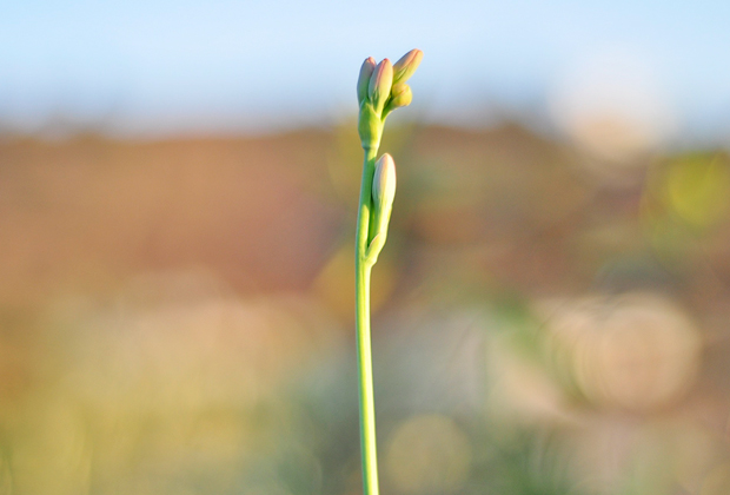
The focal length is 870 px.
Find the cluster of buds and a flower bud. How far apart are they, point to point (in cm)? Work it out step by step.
Cluster of buds: pixel (383, 93), depth: about 21.2 cm
Flower bud: pixel (380, 205), depth: about 19.4 cm
Offset in the image plane: about 2.8 cm
Depth offset = 21.2 - 19.4 = 1.8 cm
Total distance = sqrt(offset in the image plane^2 + depth offset^2) = sqrt(2.8^2 + 1.8^2) = 3.3 cm
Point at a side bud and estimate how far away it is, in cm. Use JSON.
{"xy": [384, 185], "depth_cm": 19.3}
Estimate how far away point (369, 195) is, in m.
0.19
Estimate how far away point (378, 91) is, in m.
0.21
